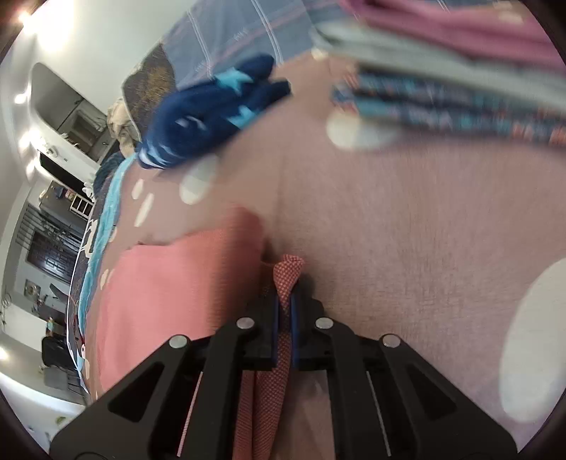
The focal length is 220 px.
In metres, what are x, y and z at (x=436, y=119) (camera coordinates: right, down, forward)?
(0.085, -0.059, 0.088)

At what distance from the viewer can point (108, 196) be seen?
67.7 cm

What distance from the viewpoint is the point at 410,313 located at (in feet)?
0.250

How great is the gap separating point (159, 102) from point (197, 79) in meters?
0.311

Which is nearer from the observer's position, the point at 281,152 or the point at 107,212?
the point at 281,152

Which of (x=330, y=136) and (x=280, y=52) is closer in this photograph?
(x=330, y=136)

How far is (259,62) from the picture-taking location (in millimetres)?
250

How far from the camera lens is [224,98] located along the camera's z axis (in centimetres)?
23.8

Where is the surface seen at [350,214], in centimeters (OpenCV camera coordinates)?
(3.7, -0.5, 11.6)

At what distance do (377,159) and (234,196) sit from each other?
123mm

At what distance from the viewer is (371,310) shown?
0.289 feet

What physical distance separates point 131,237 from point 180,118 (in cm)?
26.9

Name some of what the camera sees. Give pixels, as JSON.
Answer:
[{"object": "pink cloth", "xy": [170, 283]}]

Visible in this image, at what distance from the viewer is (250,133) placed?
0.232 metres

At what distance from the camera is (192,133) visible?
0.222 meters

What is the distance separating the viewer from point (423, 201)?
0.091 metres

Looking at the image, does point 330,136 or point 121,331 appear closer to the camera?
point 330,136

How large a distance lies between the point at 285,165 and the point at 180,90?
8.13 inches
